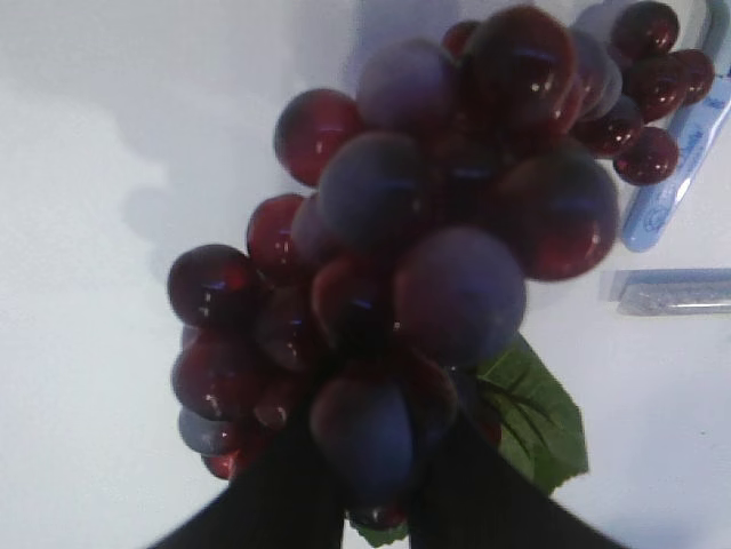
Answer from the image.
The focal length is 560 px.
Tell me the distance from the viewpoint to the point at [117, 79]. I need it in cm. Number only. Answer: 16.6
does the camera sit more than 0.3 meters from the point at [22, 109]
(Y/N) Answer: N
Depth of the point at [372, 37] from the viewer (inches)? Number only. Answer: 6.8
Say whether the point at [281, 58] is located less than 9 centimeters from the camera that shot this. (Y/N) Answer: N
